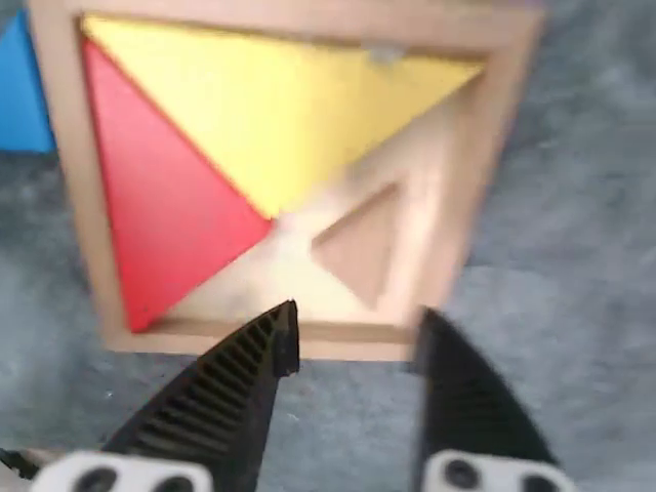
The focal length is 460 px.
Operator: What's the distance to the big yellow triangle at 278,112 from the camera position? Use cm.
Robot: Roughly 12 cm from the viewpoint.
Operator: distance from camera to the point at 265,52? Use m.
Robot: The camera is 0.11 m from the point at 265,52.
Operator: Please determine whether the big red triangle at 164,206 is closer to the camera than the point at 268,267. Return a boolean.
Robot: true
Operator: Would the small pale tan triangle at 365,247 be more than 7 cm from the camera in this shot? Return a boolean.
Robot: true
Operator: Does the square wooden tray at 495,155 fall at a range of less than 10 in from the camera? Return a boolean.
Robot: true
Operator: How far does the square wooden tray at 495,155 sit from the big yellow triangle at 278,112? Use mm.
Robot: About 67 mm.
